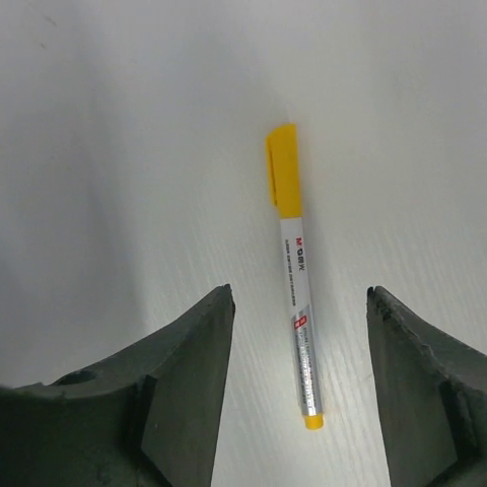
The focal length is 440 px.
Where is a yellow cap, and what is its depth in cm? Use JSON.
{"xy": [280, 142], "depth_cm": 19.8}
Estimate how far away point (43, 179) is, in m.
0.193
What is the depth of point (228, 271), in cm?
20.4
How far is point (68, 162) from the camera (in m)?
0.194
